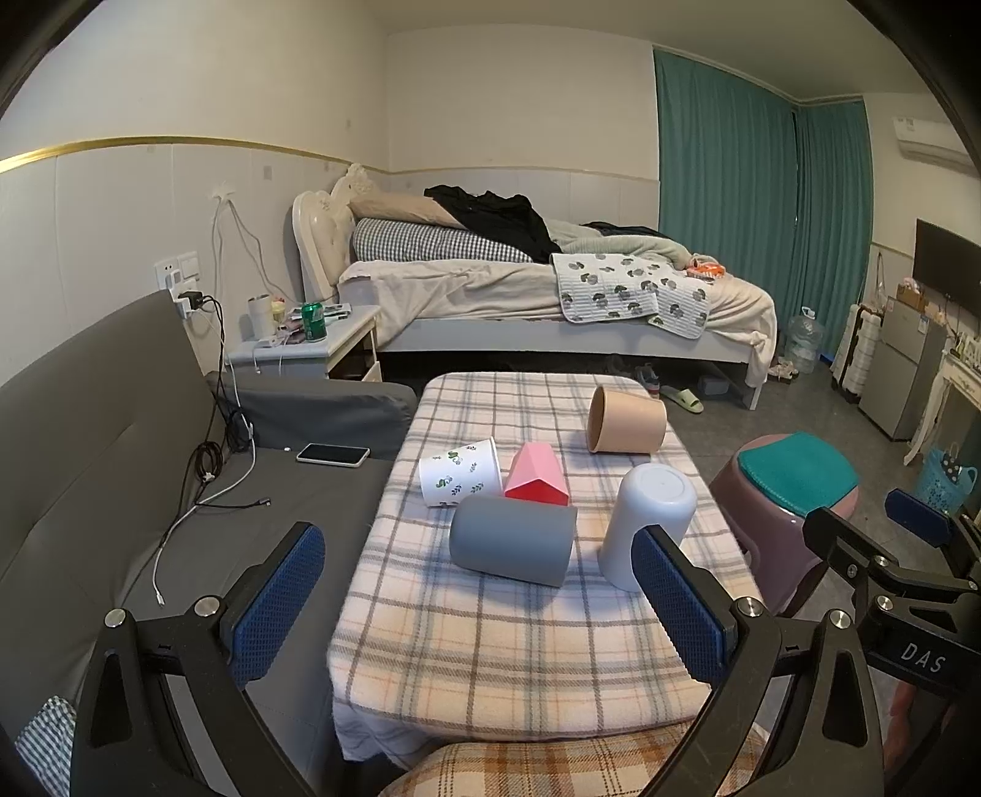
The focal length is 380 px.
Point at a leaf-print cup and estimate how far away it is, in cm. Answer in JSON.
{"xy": [468, 469], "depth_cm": 37.1}
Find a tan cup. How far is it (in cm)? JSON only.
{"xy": [625, 424], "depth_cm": 43.3}
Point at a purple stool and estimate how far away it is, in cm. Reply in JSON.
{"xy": [785, 568], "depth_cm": 41.1}
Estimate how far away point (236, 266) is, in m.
0.974
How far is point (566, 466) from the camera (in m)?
0.458
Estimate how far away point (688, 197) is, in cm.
230.0
